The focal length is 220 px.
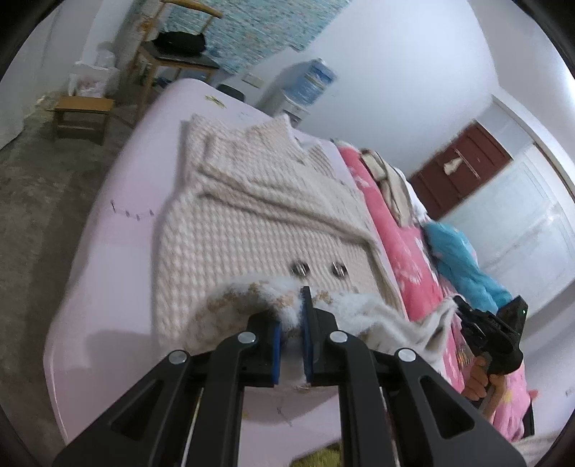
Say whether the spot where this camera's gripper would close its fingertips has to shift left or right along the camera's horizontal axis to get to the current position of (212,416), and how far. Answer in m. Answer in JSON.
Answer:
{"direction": "left", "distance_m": 0.020}

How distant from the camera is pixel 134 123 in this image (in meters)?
0.816

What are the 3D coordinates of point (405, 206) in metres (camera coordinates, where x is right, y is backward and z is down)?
(0.418, -0.703, -0.124)

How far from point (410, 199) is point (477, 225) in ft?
7.215

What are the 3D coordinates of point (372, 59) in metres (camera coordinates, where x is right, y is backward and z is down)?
(0.703, -1.274, -1.513)

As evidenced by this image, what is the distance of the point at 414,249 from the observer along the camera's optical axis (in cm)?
68.6

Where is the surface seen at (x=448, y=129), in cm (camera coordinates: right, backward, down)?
(204.9, -200.0, -142.1)

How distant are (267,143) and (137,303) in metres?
0.370

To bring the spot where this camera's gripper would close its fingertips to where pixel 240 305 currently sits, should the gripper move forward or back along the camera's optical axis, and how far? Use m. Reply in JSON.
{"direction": "back", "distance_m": 0.030}

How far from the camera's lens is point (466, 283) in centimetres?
70.5

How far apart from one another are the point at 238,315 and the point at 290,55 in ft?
5.941

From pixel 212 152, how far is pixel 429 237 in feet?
3.443

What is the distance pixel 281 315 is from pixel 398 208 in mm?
704

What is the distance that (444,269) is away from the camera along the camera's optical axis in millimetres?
820

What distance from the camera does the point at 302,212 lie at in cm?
33.3

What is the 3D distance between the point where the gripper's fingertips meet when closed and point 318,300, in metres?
0.023

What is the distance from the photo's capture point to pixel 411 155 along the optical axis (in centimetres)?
231.2

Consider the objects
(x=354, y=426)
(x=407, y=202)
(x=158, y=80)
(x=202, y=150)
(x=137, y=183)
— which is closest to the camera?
(x=354, y=426)

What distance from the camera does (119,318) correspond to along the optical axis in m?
0.139

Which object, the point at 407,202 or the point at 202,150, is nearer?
the point at 202,150

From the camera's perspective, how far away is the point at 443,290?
0.736 m

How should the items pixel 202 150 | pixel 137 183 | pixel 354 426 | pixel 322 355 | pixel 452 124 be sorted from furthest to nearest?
pixel 452 124
pixel 202 150
pixel 137 183
pixel 322 355
pixel 354 426

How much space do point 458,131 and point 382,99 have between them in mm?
1449

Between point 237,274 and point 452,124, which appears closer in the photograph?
point 237,274

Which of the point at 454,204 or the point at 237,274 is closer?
the point at 237,274

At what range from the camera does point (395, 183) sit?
724mm

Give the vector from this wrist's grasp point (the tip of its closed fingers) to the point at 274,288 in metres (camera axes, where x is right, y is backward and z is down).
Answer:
(-0.006, 0.027, -0.012)
